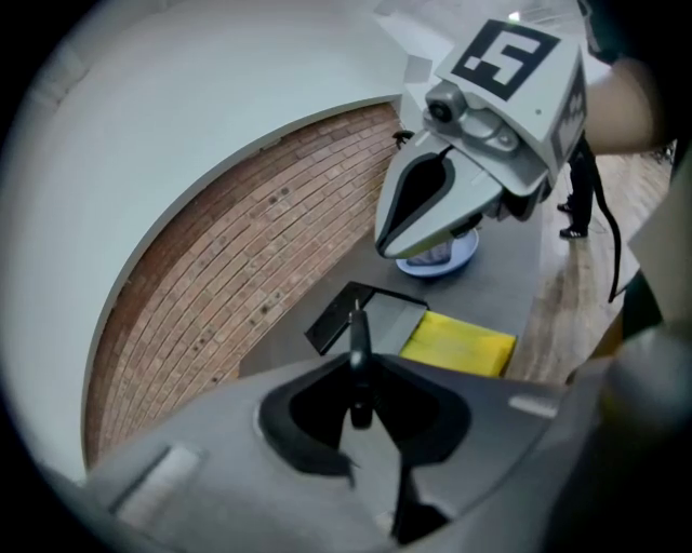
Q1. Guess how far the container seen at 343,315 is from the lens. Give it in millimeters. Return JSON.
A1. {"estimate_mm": 394}

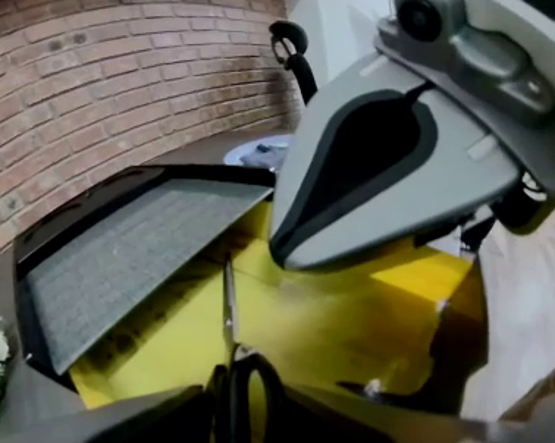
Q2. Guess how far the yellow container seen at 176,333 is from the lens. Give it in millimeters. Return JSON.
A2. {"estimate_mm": 136}

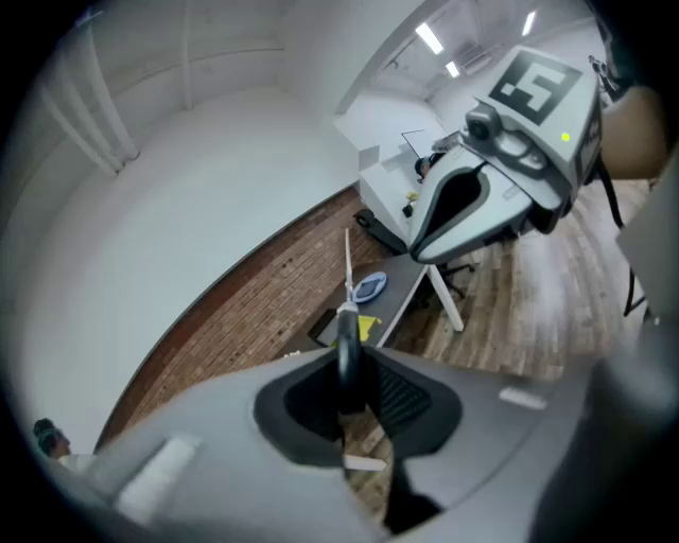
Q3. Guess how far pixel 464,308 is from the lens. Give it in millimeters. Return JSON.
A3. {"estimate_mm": 1172}

